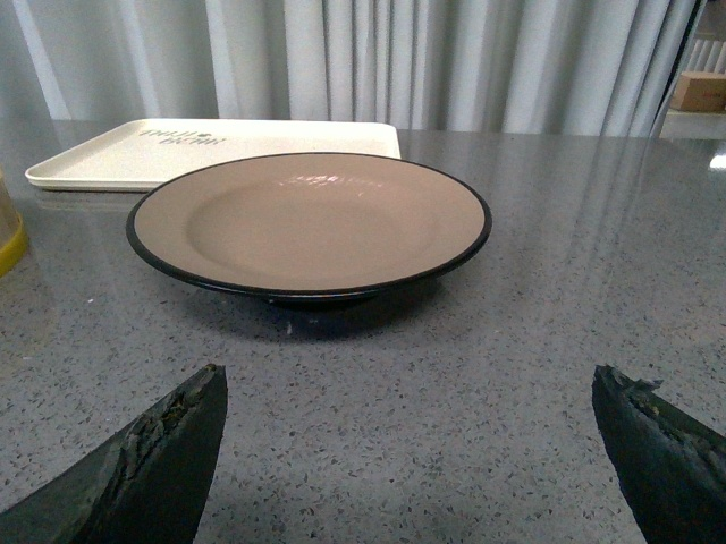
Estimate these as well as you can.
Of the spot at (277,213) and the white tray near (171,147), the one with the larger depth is the white tray near (171,147).
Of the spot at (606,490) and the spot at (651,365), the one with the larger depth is the spot at (651,365).
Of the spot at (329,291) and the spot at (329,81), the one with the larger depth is the spot at (329,81).
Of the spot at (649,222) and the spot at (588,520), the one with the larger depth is the spot at (649,222).
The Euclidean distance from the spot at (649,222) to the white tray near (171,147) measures 21.5 inches.
